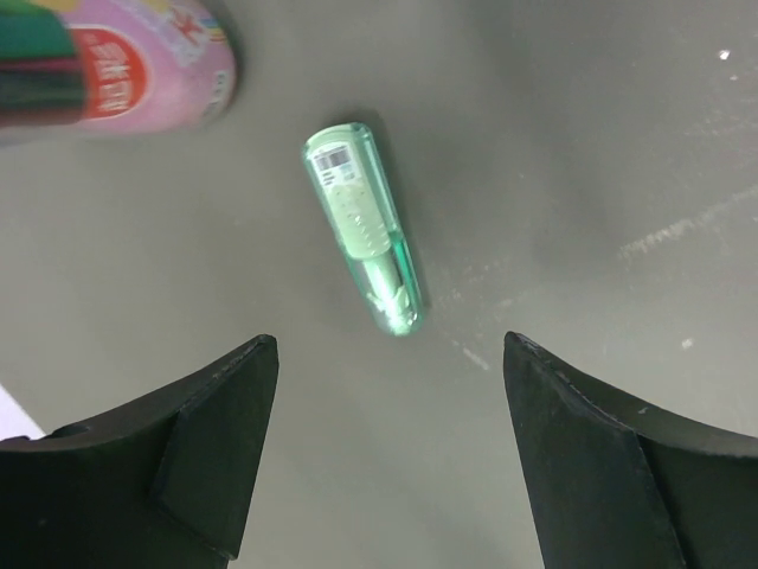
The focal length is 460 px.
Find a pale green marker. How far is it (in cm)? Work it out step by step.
Location: (340, 157)
Opposite edges: (331, 127), (398, 334)
Span in pixels = √((398 - 331)² + (334 - 127)²) = 218 px
True span ≈ 8.4 cm
Distance = focal length · true span / span in pixels = 460 · 8.4 / 218 = 17.7 cm
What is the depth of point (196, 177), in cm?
20.3
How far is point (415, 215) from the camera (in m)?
0.177
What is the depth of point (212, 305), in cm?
23.2
